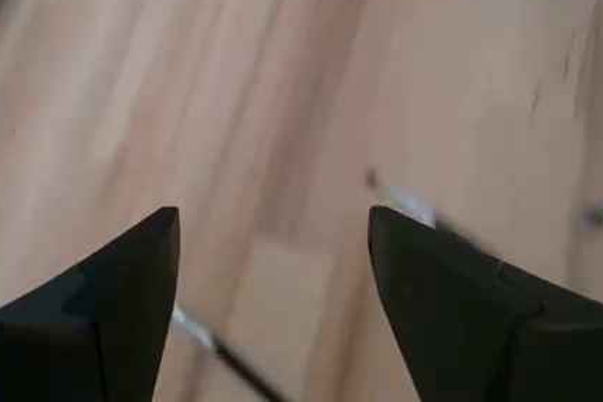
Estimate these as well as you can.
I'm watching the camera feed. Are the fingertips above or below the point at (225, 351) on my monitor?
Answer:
above
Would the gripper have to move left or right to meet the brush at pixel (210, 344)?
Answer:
left
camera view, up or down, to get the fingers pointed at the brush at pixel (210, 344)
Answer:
down
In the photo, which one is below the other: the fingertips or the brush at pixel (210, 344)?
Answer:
the brush at pixel (210, 344)
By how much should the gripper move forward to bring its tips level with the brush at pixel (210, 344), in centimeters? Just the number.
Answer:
8.2
